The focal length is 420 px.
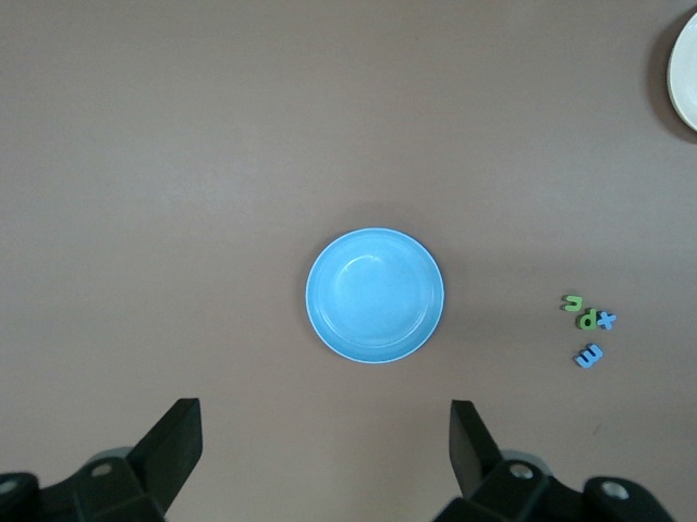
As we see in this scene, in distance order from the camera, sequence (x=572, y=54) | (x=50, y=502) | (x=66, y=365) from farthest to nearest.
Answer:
(x=66, y=365), (x=572, y=54), (x=50, y=502)

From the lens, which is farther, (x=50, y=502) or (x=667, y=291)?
(x=667, y=291)

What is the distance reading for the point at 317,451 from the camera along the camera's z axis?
0.664 m

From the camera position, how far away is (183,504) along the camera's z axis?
2.211 ft

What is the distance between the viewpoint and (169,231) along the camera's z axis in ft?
2.050

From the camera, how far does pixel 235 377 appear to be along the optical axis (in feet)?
2.133

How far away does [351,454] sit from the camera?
0.664 metres

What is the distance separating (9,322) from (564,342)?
0.851 meters

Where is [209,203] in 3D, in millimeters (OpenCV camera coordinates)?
(-210, -91, 621)

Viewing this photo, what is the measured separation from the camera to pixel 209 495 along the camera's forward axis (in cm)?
67.2

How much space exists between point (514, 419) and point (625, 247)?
0.312 m

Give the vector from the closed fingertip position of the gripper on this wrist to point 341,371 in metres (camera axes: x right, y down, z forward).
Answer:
(-0.006, 0.100, 0.485)

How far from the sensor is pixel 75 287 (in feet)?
2.079

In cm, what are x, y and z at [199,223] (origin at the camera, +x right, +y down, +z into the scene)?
(-22.5, -6.3, 62.4)

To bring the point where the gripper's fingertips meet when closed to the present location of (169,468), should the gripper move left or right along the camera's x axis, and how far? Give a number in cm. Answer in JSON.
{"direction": "left", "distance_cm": 4.4}

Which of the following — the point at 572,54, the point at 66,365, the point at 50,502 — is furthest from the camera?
the point at 66,365

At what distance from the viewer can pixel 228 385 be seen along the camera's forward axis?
0.652 m

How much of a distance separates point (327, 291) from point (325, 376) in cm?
13.4

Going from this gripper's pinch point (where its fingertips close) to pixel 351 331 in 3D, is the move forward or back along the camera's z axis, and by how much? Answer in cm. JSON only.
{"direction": "forward", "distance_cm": 47.4}

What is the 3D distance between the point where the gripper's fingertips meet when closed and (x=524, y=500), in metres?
0.086

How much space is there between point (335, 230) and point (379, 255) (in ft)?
0.244

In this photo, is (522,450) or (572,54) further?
(522,450)

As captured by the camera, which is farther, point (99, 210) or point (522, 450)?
point (522, 450)

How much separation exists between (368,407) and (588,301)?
37.4cm

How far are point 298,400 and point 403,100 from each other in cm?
47.7

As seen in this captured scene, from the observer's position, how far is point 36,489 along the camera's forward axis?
0.101m

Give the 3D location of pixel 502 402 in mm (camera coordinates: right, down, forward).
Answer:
(235, 214, 655)
